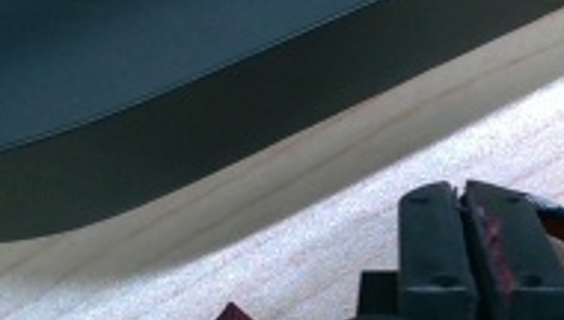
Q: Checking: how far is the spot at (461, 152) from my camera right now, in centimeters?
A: approximately 11.8 cm
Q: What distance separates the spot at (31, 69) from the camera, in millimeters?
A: approximately 137 mm
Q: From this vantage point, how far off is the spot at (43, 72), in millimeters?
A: approximately 136 mm
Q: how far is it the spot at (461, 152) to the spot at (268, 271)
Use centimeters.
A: approximately 4.2 cm
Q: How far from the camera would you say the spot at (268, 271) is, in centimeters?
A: approximately 11.3 cm
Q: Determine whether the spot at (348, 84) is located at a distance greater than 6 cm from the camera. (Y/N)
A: Y
